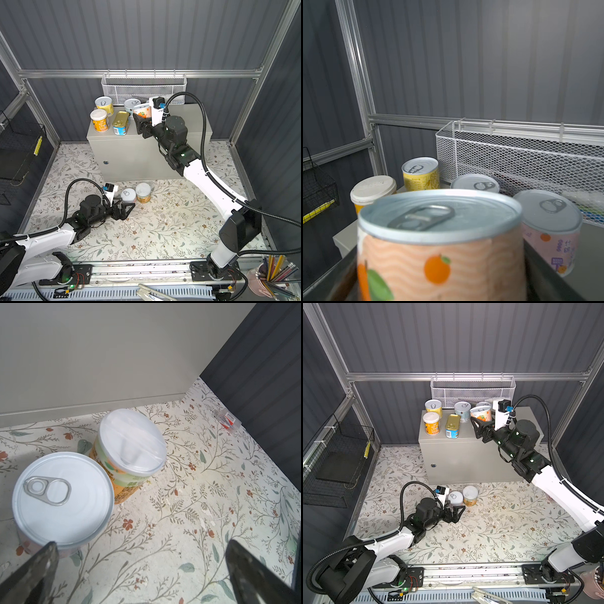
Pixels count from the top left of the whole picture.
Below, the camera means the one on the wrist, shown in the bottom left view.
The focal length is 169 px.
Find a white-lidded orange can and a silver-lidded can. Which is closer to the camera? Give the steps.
White-lidded orange can: pixel (132, 443), depth ≈ 16.4 cm
Silver-lidded can: pixel (61, 498), depth ≈ 13.4 cm
Comparison: 13.4 < 16.4
Closer to the camera: silver-lidded can
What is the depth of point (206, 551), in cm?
24.7
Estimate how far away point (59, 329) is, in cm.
15.3
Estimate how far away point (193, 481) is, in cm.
31.4
